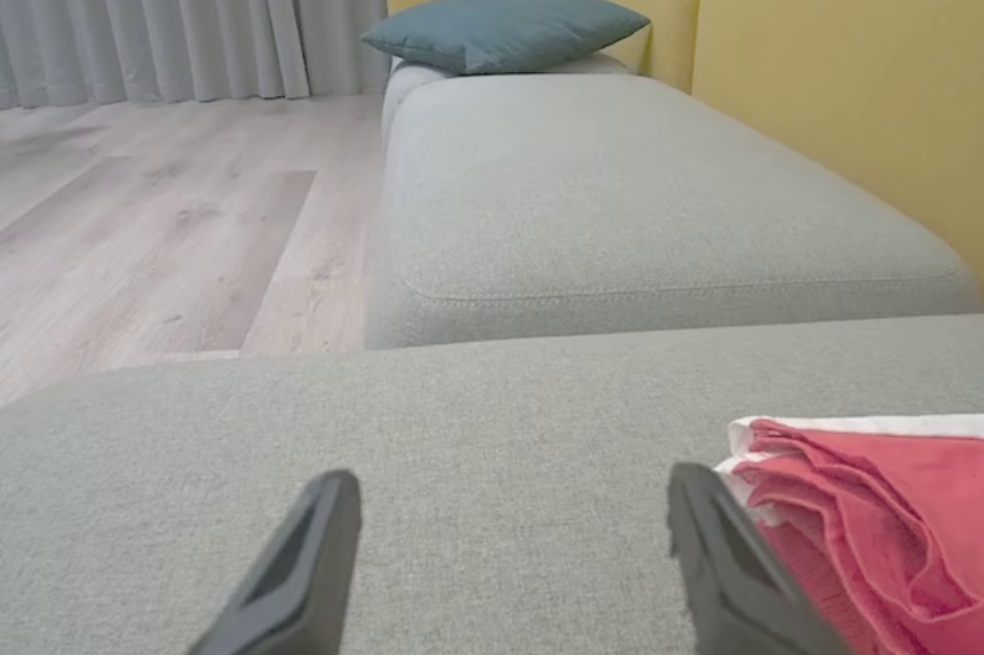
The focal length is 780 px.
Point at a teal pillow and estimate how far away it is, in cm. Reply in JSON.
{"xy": [520, 26], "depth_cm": 162.5}
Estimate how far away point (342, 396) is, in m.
0.434
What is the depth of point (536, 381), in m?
0.437
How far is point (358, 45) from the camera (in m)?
3.476
